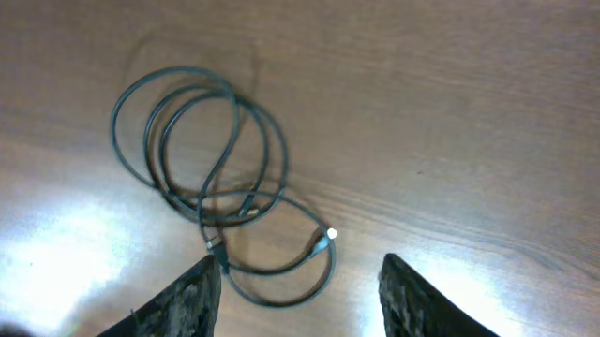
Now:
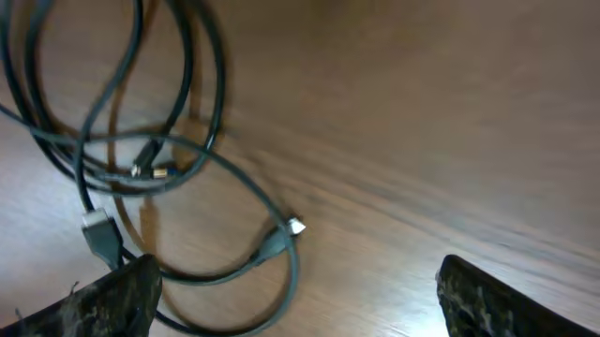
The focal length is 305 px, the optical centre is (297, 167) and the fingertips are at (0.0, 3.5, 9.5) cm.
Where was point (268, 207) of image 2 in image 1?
[317, 223]
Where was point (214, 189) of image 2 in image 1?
[282, 218]
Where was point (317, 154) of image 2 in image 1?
[340, 194]
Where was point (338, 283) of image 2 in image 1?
[357, 262]
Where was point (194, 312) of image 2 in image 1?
[270, 293]
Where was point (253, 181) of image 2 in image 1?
[307, 210]
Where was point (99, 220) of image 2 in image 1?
[216, 243]
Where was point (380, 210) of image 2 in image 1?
[374, 219]
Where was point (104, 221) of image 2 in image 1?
[218, 244]
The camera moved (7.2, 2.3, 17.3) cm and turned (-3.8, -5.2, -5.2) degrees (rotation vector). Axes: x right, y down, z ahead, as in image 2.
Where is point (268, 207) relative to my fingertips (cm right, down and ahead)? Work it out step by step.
Same point in image 1: (317, 223)
Lens distortion: small
Without the rotation = (317, 223) rotated by (3.8, 5.2, 5.2) degrees = (340, 206)
Parallax in x = 340 - 268 = 72 px
Pixels from centre = 340 - 297 = 43 px
Depth = (focal length · move right - pixels from centre · move ahead) / parallax = (305 · 7.2 - 43 · 17.3) / 72 = (2196 - 743.9) / 72 = 1452.1 / 72 = 20.2 cm
Right of the camera = (x - centre x) · depth / focal length = (268 - 297) · 20.2 / 305 = -1.9 cm
Down from the camera = (y - centre y) · depth / focal length = (207 - 167) · 20.2 / 305 = 2.6 cm
Offset = (right, down, depth) - fingertips = (-1.9, 2.6, 20.2) - (0.0, 3.5, 9.5) = (-1.9, -0.9, 10.7) cm
If I closed now, would that point be between the fingertips? no
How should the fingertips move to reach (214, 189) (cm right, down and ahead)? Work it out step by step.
Same point in image 1: (282, 218)
Lens distortion: small
Without the rotation = (282, 218) rotated by (3.8, 5.2, 5.2) degrees = (306, 197)
Parallax in x = 306 - 214 = 92 px
Pixels from centre = 306 - 297 = 9 px
Depth = (focal length · move right - pixels from centre · move ahead) / parallax = (305 · 7.2 - 9 · 17.3) / 92 = (2196 - 155.7) / 92 = 2040.3 / 92 = 22.2 cm
Right of the camera = (x - centre x) · depth / focal length = (214 - 297) · 22.2 / 305 = -6.0 cm
Down from the camera = (y - centre y) · depth / focal length = (189 - 167) · 22.2 / 305 = 1.6 cm
Offset = (right, down, depth) - fingertips = (-6.0, 1.6, 22.2) - (0.0, 3.5, 9.5) = (-6.0, -1.9, 12.7) cm
If I closed now, would that point be between the fingertips? no
